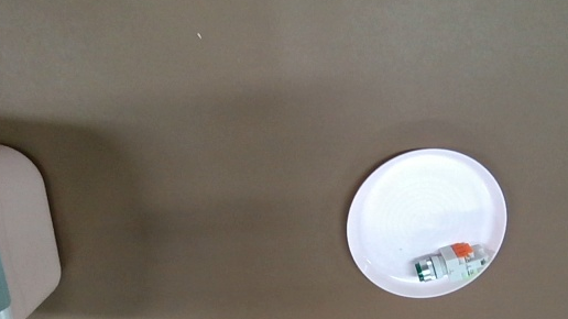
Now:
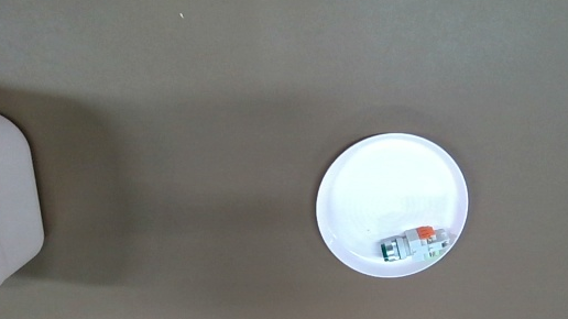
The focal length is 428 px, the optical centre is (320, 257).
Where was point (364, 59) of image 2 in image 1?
[394, 73]
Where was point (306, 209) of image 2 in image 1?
[335, 230]
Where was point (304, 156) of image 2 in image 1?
[332, 176]
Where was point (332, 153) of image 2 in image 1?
[363, 170]
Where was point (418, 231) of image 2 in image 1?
[454, 248]
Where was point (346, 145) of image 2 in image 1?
[377, 162]
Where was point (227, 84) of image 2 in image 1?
[249, 104]
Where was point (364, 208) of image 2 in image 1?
[397, 227]
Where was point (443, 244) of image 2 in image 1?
[481, 262]
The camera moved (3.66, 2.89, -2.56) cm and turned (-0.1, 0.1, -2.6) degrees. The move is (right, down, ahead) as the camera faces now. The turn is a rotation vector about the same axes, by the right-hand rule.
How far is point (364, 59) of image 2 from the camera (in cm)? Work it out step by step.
In image 1: (394, 73)
Lens distortion: small
Corrected for the turn = (394, 73) rotated by (0.1, -0.1, 2.6) degrees = (402, 76)
Shift in x = 402 - 364 = 38 px
Pixels from centre = 402 - 320 = 82 px
Depth = (focal length · move right - pixels from centre · move ahead) / shift = (428 · 3.66 - 82 · (-2.56)) / 38 = (1566.48 - (-209.92)) / 38 = 1776.4 / 38 = 46.7 cm
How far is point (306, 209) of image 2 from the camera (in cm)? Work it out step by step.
In image 1: (335, 230)
Lens distortion: small
Corrected for the turn = (335, 230) rotated by (0.1, -0.1, 2.6) degrees = (335, 230)
Shift in x = 335 - 306 = 29 px
Pixels from centre = 335 - 320 = 15 px
Depth = (focal length · move right - pixels from centre · move ahead) / shift = (428 · 3.66 - 15 · (-2.56)) / 29 = (1566.48 - (-38.4)) / 29 = 1604.88 / 29 = 55.3 cm
